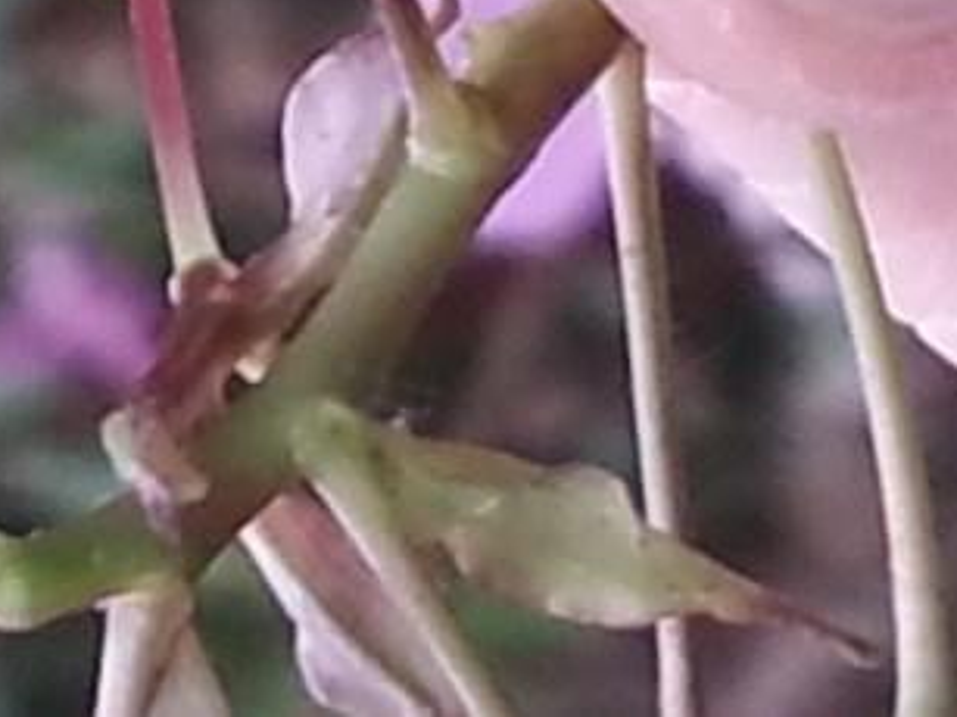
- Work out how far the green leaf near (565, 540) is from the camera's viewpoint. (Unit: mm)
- That's 98 millimetres.
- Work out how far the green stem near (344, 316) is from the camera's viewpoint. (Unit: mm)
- That's 102 millimetres.
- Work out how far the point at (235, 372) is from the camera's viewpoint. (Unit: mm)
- That's 102 millimetres.
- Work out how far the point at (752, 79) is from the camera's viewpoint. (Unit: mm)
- That's 111 millimetres.
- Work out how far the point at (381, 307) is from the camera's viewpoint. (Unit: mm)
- That's 102 millimetres.
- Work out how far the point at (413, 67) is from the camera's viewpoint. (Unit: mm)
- That's 103 millimetres.
